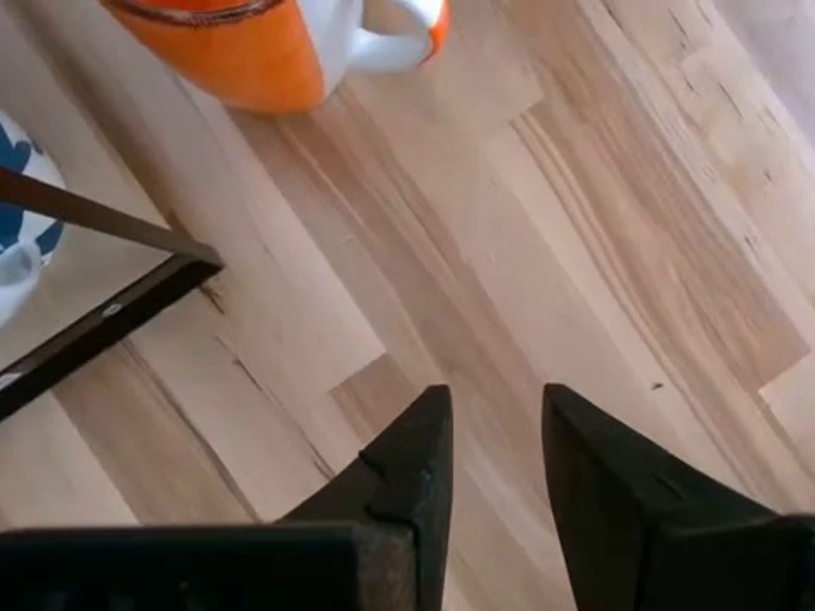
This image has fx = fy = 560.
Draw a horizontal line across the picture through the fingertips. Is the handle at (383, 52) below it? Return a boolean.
False

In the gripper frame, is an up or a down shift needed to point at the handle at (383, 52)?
Up

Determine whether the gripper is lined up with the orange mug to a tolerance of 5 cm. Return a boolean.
False

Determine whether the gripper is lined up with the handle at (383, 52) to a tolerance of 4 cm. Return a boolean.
False

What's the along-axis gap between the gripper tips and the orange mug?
9.6 cm

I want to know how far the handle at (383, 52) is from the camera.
21.5 cm

